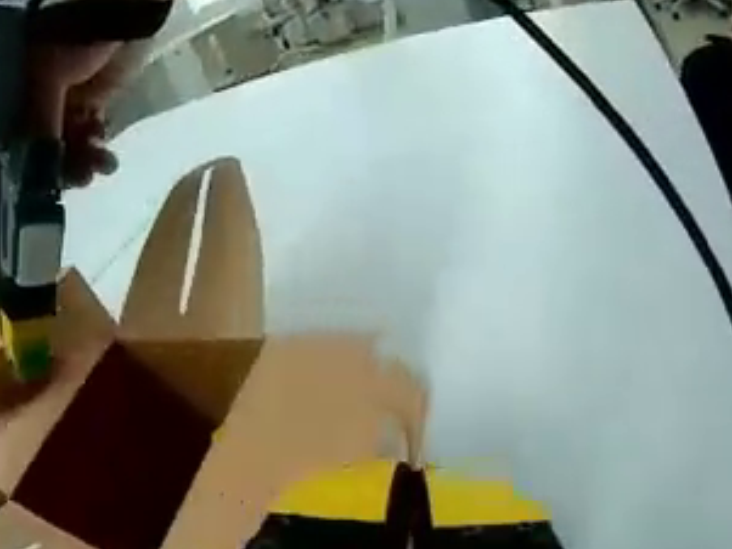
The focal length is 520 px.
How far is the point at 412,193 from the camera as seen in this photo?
40.1cm

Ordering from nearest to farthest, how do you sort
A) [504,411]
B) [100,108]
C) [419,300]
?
[504,411]
[100,108]
[419,300]

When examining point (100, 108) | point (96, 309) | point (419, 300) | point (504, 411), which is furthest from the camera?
point (96, 309)

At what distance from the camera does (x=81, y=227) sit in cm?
67.3

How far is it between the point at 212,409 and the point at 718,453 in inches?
8.90

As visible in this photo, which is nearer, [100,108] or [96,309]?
[100,108]

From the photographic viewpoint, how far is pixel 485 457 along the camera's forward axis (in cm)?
20.8

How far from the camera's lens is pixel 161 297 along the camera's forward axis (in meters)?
0.219

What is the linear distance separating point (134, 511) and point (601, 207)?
0.318 m

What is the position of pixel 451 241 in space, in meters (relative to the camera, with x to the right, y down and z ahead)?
(0.056, -0.021, 0.334)

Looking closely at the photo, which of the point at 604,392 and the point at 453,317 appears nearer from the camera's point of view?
the point at 604,392

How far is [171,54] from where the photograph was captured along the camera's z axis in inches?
147.43

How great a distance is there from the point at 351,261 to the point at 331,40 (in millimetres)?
4643

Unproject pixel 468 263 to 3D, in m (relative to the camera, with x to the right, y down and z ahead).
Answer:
(0.063, -0.006, 0.311)

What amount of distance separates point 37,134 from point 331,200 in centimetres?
28.6

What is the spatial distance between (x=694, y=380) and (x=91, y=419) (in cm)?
26.7

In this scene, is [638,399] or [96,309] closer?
[638,399]

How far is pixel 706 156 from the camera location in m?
0.297

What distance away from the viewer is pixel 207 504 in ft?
0.468

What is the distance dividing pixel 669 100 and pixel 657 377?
292mm

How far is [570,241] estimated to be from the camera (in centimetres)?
29.1

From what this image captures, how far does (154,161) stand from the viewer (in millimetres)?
780

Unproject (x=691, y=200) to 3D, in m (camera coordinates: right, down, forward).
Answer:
(0.204, -0.043, 0.273)
